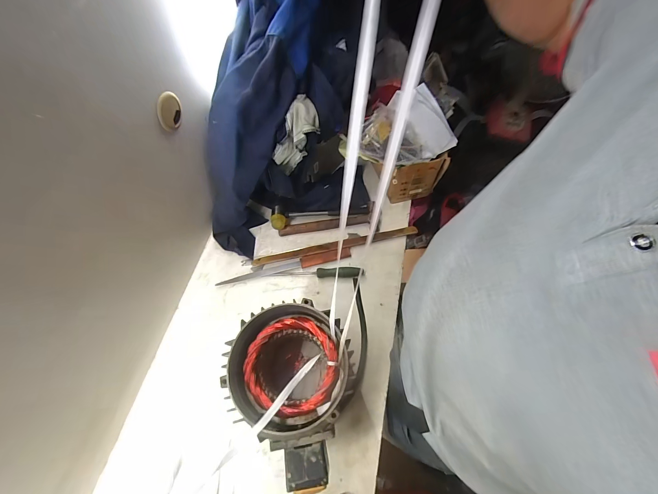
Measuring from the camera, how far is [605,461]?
179mm

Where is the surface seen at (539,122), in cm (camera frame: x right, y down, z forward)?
(121.9, -72.1, 164.5)

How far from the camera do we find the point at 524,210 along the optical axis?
0.950ft

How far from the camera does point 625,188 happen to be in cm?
19.6

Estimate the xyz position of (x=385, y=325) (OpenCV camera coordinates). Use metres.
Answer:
(0.121, 0.168, 0.611)

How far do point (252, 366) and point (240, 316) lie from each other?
227 mm

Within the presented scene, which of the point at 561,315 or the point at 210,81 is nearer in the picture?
the point at 561,315

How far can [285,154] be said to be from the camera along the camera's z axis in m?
0.55

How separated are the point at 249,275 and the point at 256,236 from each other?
10.5 centimetres

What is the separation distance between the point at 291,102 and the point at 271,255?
32.7cm

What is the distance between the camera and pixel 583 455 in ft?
0.63

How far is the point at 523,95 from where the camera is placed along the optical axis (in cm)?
154.5

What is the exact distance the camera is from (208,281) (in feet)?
2.10

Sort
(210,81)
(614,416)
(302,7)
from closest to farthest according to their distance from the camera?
(614,416)
(302,7)
(210,81)

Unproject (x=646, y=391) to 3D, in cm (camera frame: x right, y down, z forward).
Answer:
(18.5, 8.5, 16.6)

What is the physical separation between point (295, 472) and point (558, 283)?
387mm

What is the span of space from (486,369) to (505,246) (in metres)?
0.14

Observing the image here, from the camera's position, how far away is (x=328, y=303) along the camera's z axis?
63.5 cm

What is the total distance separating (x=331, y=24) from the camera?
1.834ft

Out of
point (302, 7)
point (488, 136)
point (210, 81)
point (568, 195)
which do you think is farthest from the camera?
point (488, 136)

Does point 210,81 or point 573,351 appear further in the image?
point 210,81

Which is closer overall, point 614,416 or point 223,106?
point 614,416

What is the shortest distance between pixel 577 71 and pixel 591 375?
0.30m
